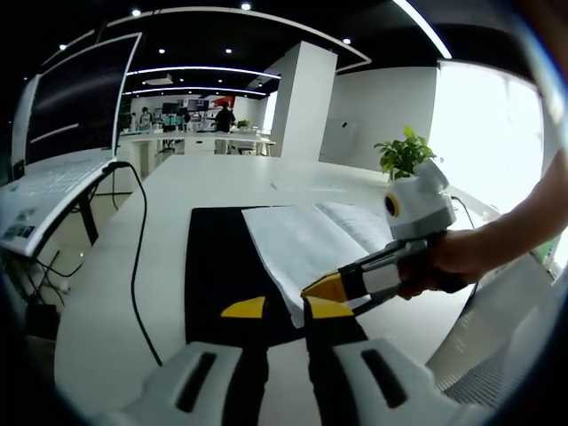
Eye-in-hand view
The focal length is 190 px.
closer one? the surface at (275, 138) / the surface at (263, 74)
the surface at (275, 138)
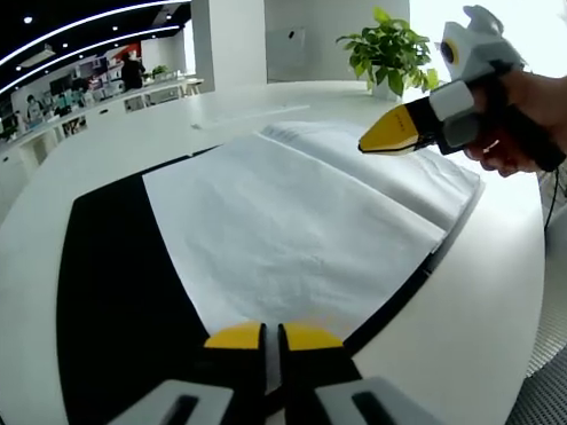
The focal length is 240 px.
closer one? the surface at (298, 226) / the surface at (300, 191)
the surface at (298, 226)
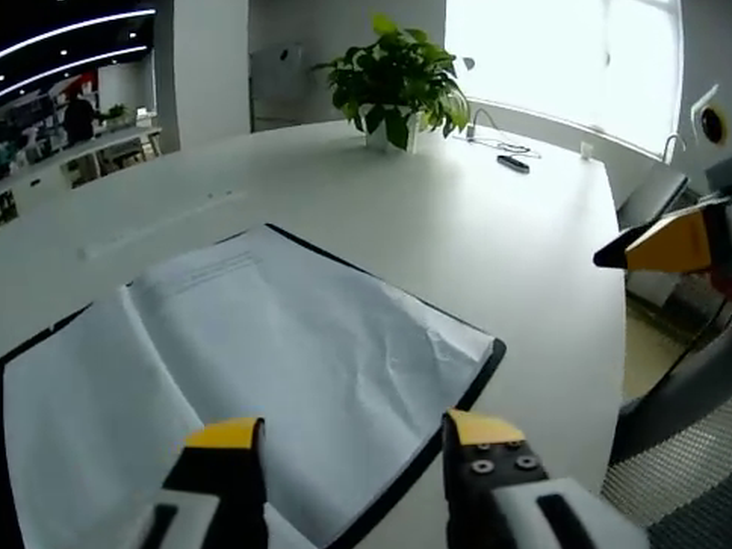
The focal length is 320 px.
closer one? the surface at (251, 145) / the surface at (357, 15)
the surface at (251, 145)
